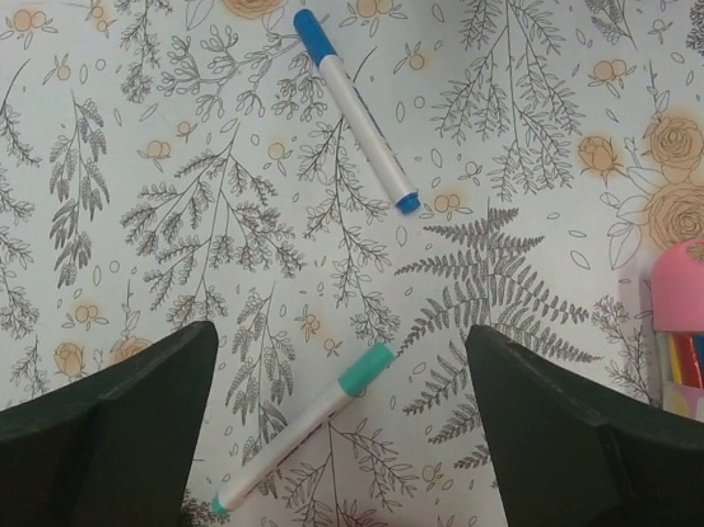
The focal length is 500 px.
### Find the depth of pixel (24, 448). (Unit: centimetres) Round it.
around 6 cm

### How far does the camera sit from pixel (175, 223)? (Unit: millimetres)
around 275 mm

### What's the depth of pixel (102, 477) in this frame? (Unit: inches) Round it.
around 3 in

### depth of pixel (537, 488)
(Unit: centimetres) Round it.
around 10 cm

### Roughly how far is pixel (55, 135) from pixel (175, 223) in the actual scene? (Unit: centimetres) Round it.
around 9 cm

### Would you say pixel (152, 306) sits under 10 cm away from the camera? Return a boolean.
false

